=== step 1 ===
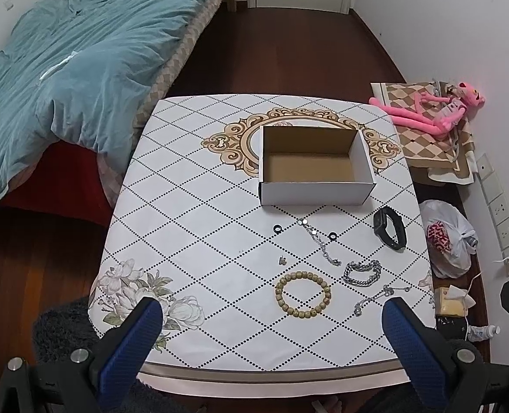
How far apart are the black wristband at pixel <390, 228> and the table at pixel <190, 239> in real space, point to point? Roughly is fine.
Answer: 344 mm
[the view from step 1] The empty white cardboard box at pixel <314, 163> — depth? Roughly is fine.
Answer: 492 mm
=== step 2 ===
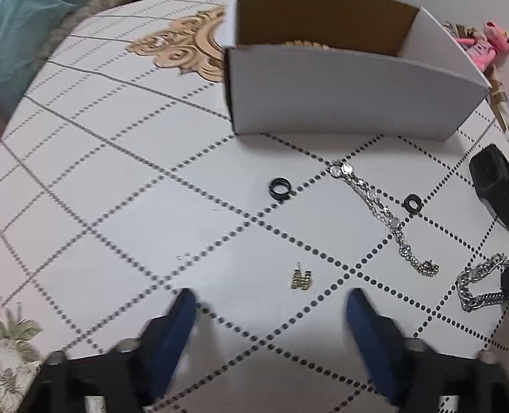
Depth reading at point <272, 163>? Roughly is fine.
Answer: 169 mm
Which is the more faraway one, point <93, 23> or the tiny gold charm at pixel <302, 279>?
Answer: Point <93, 23>
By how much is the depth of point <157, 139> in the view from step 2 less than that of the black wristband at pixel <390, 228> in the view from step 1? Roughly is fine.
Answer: 248 mm
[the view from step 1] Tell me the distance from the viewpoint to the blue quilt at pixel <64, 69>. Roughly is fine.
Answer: 427 mm
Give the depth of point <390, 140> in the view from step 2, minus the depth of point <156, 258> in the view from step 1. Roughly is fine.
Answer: -230 mm
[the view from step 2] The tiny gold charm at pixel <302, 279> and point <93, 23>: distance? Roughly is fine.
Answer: 439 mm
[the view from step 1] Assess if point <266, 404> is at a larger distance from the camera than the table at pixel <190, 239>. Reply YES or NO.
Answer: YES
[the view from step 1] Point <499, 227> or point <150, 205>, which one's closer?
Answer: Point <150, 205>
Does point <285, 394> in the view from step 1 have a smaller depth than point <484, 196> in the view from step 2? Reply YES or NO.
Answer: NO
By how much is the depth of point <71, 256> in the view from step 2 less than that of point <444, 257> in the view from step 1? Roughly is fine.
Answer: 567 mm
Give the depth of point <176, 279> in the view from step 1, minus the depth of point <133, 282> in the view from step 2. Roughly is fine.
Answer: 256 mm
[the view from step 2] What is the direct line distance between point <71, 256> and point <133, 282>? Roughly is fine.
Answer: 52 mm
